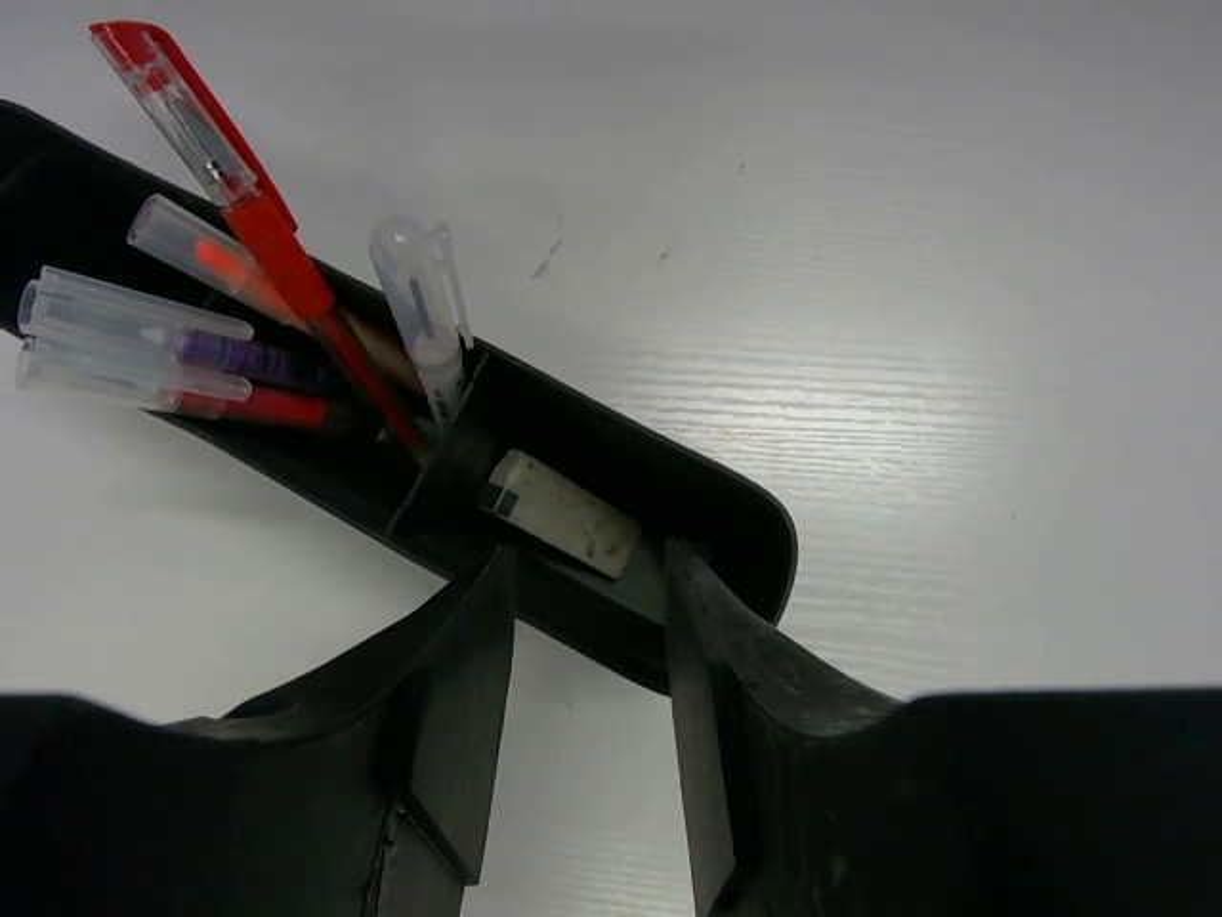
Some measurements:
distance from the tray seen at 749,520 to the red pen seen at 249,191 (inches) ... 5.2
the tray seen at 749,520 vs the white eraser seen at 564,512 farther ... white eraser
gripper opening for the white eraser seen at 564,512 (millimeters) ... 21
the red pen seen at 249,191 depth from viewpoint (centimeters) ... 15.8
